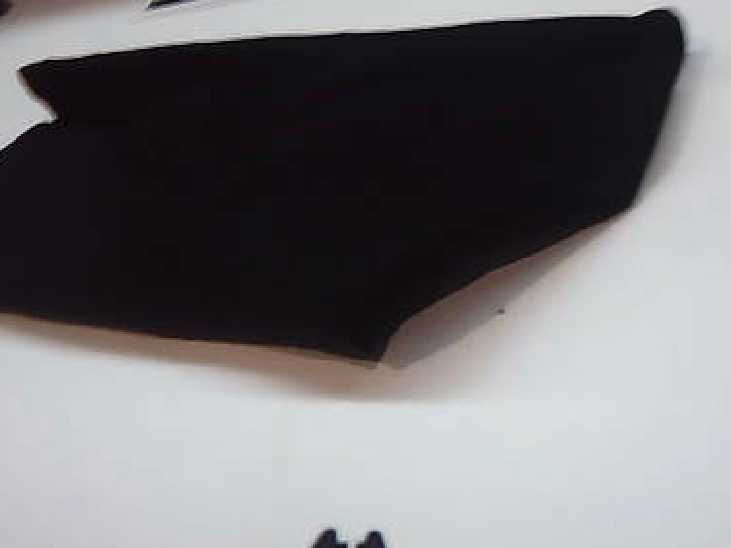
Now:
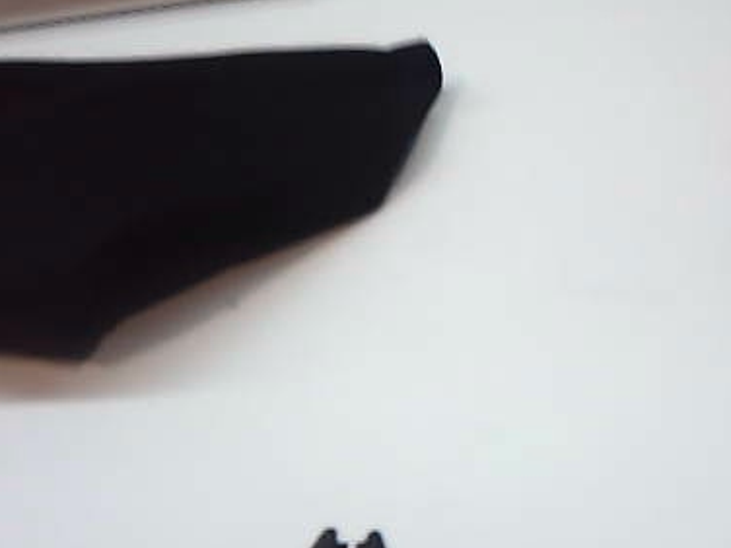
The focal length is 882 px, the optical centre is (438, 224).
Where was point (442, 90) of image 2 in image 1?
[686, 57]
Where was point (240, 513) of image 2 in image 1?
[534, 532]
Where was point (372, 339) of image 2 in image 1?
[639, 356]
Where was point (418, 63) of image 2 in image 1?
[662, 32]
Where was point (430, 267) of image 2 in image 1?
[691, 276]
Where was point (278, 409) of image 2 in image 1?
[557, 426]
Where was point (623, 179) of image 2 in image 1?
out of view
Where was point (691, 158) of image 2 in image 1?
out of view
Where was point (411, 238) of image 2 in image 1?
[668, 240]
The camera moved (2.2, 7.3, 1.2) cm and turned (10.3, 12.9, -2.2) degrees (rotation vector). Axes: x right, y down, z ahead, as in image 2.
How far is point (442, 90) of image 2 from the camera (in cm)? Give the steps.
In image 1: (686, 57)
Lens distortion: small
Without the rotation = (686, 57) rotated by (-10.3, -12.9, 2.2) degrees = (481, 227)
Disparity in y = 227 − 90 = 137 px
Pixels from centre = 227 − 224 = 3 px
Depth = (focal length × move down − pixels from centre × move ahead) / disparity = (882 × 7.3 − 3 × 1.2) / 137 = (6438.6 − 3.6) / 137 = 6435 / 137 = 47.0 cm
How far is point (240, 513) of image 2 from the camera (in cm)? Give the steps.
In image 1: (534, 532)
Lens distortion: small
Without the rotation = (534, 532) rotated by (-10.3, -12.9, 2.2) degrees = (317, 725)
Disparity in y = 725 − 513 = 212 px
Pixels from centre = 725 − 224 = 501 px
Depth = (focal length × move down − pixels from centre × move ahead) / disparity = (882 × 7.3 − 501 × 1.2) / 212 = (6438.6 − 601.2) / 212 = 5837.4 / 212 = 27.5 cm
